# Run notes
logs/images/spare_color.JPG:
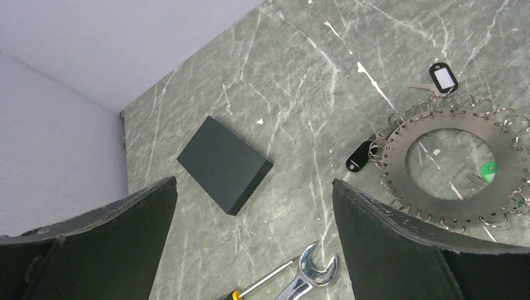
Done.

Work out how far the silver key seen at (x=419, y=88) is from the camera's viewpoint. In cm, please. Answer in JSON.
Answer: {"value_cm": 35.2}
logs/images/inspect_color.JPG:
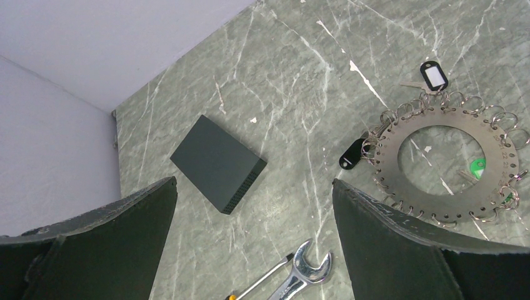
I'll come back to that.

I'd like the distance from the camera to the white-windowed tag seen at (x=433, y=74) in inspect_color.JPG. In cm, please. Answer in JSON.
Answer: {"value_cm": 34.8}
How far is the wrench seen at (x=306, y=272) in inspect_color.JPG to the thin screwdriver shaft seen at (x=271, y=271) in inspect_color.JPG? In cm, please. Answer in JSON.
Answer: {"value_cm": 5.0}
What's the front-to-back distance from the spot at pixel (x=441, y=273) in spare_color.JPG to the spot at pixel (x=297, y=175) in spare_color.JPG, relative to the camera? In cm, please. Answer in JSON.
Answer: {"value_cm": 33.5}
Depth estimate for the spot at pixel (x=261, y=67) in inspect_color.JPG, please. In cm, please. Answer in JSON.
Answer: {"value_cm": 49.4}
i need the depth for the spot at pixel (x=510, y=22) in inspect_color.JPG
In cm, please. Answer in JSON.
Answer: {"value_cm": 33.0}
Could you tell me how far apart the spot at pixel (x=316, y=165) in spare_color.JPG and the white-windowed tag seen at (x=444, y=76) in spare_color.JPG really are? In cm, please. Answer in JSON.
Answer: {"value_cm": 19.8}
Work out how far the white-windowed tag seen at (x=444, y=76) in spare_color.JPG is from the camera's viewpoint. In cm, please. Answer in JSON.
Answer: {"value_cm": 34.2}
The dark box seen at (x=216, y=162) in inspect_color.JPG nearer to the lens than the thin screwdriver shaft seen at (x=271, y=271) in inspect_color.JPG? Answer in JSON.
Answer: {"value": false}
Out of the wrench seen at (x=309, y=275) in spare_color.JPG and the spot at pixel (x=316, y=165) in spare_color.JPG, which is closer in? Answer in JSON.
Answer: {"value": "wrench seen at (x=309, y=275) in spare_color.JPG"}
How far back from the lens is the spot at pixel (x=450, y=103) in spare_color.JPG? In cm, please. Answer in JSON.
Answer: {"value_cm": 32.9}
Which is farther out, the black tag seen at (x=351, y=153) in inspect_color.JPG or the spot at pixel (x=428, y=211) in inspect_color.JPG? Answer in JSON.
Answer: {"value": "black tag seen at (x=351, y=153) in inspect_color.JPG"}
